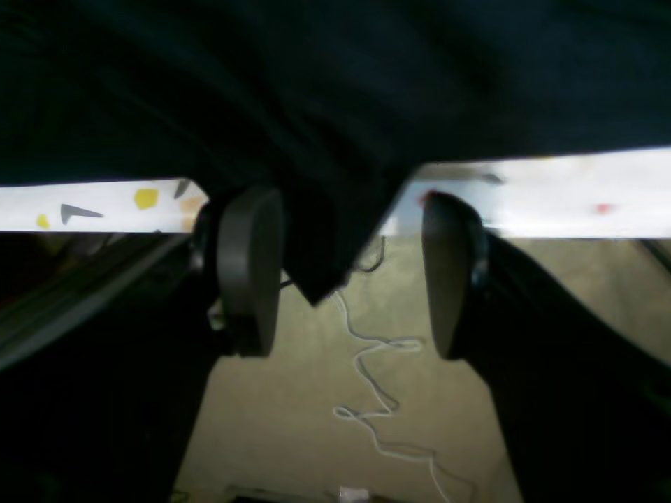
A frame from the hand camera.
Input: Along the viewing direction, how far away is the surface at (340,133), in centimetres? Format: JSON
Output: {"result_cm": 14.9}
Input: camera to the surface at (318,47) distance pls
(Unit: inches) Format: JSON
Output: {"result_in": 5.5}
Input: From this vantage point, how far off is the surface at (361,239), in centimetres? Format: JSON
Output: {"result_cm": 16.1}
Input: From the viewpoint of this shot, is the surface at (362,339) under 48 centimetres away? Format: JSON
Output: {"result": false}
